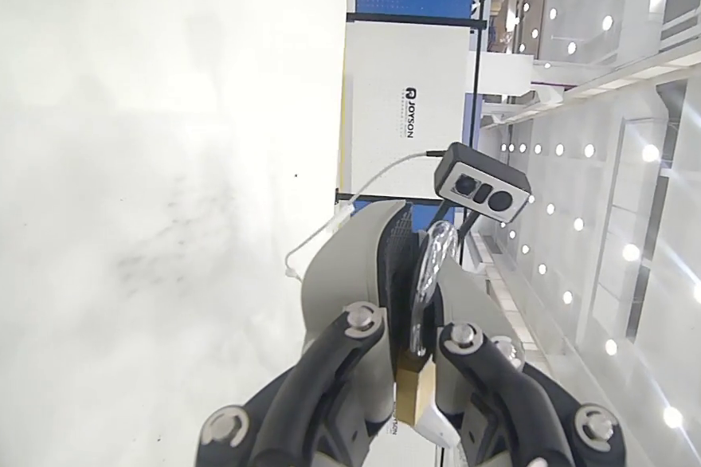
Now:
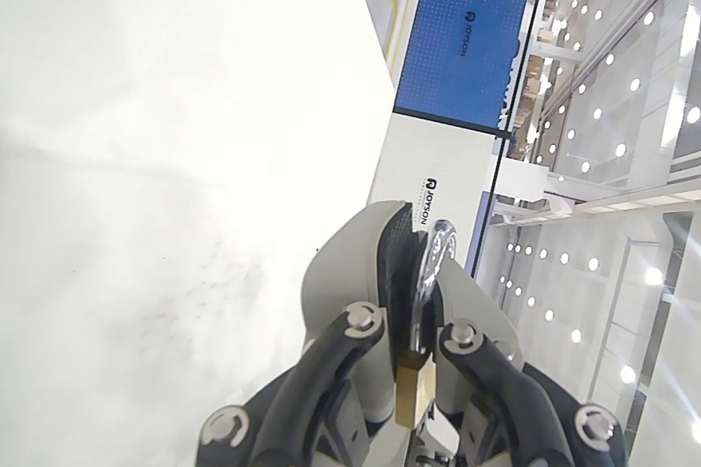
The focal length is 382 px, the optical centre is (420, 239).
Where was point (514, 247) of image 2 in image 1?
[507, 147]
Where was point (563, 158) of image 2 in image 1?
[547, 42]
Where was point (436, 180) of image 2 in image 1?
[416, 88]
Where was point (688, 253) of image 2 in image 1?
[684, 123]
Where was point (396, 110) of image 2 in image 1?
[356, 16]
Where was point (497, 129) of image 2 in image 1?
[472, 20]
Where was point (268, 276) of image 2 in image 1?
[246, 208]
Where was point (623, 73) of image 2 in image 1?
out of view
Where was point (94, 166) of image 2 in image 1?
[10, 112]
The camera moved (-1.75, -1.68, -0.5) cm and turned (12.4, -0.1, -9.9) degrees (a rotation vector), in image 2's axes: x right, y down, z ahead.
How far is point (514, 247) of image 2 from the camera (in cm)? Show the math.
Same point in image 1: (507, 147)
Lens distortion: small
Corrected for the turn = (507, 147) rotated by (-12.4, 0.1, 9.9) degrees = (513, 247)
Disparity in x = 513 - 514 = -1 px, too small to triangulate
Depth by eye: about 676.5 cm
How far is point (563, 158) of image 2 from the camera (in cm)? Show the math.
Same point in image 1: (547, 42)
Lens distortion: small
Corrected for the turn = (547, 42) rotated by (-12.4, 0.1, 9.9) degrees = (561, 159)
Disparity in x = 561 - 563 = -2 px, too small to triangulate
Depth by eye: about 641.4 cm
